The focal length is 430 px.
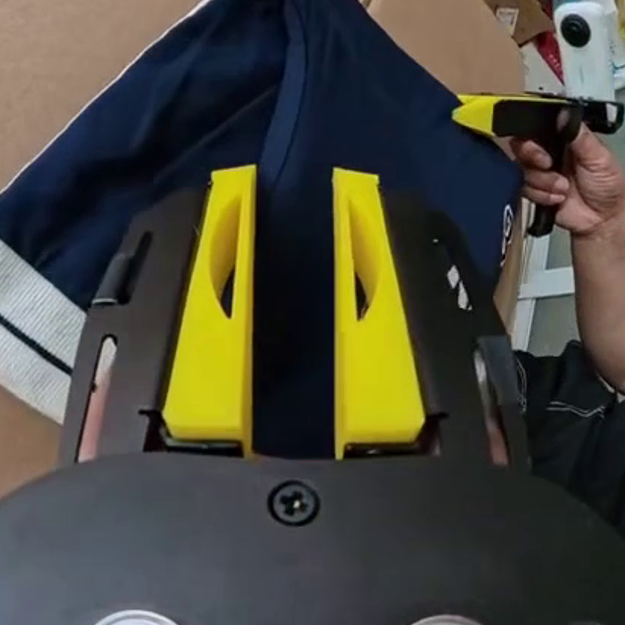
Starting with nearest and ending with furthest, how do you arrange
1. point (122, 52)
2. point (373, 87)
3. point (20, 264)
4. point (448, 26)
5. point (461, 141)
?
1. point (20, 264)
2. point (122, 52)
3. point (373, 87)
4. point (461, 141)
5. point (448, 26)

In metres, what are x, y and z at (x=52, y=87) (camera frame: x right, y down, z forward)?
(-0.164, -0.129, 0.207)

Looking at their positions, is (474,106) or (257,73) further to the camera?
(474,106)

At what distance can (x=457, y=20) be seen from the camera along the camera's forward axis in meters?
0.462

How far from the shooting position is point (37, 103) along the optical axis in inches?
7.99

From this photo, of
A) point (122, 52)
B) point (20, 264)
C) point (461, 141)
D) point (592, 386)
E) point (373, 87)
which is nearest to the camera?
point (20, 264)

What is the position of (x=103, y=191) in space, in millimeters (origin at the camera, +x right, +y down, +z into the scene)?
(-108, -57, 198)

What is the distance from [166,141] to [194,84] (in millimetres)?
43

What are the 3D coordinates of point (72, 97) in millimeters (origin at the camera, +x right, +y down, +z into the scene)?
(-152, -125, 215)

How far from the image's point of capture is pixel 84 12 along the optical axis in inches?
8.33

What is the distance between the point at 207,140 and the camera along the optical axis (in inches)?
9.16

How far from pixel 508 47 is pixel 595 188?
1.151ft

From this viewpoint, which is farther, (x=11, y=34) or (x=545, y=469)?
(x=545, y=469)

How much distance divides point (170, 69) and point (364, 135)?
0.449 ft

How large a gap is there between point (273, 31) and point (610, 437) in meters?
0.608

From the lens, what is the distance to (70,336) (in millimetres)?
191

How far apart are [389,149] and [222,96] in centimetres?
12.4

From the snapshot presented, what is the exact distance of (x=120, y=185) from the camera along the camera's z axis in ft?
0.665

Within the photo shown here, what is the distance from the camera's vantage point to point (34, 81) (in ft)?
0.656

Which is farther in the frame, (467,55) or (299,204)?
(467,55)

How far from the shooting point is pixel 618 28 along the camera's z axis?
137.5 centimetres

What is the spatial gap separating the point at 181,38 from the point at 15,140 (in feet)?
0.403

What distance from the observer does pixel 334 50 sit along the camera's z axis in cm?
25.9
